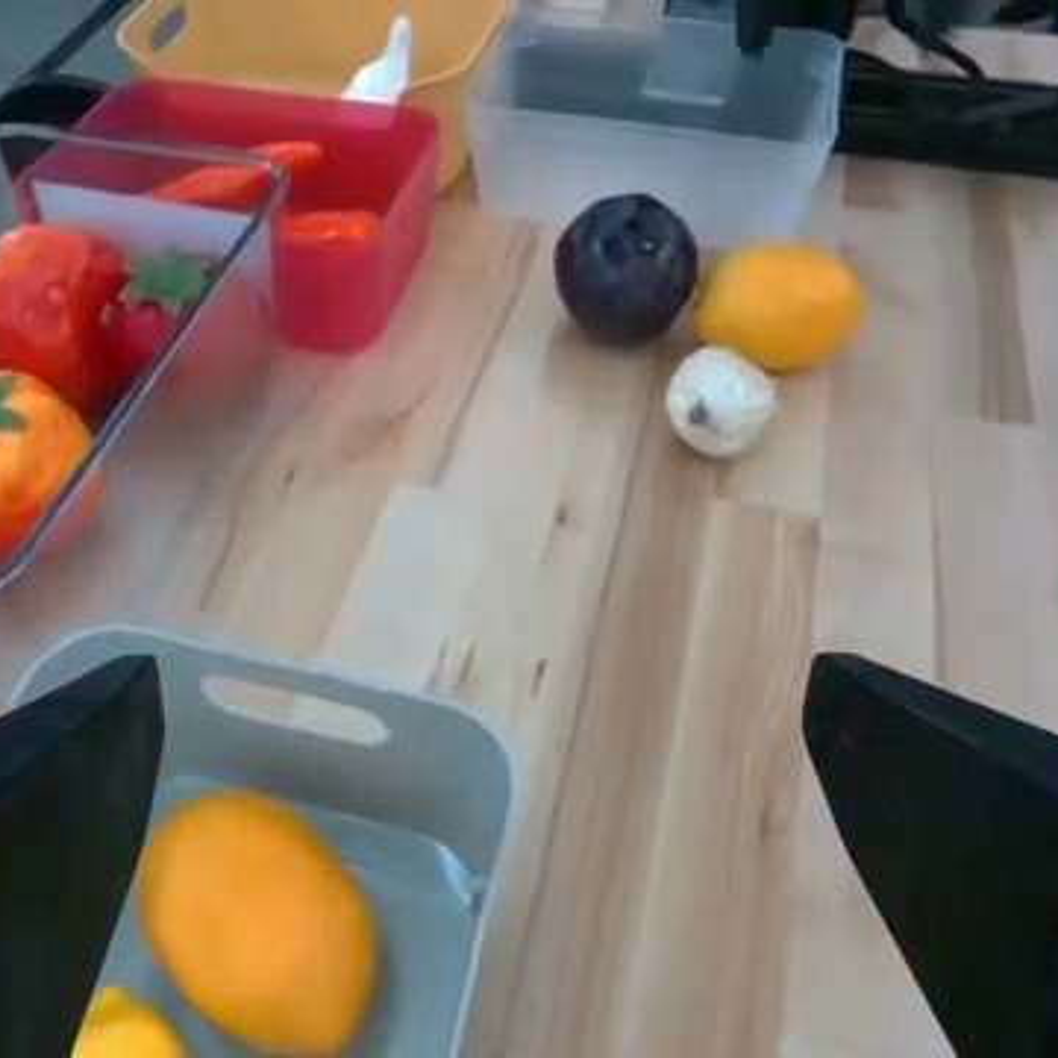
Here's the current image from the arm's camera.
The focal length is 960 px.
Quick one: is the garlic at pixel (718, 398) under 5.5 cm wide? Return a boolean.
True
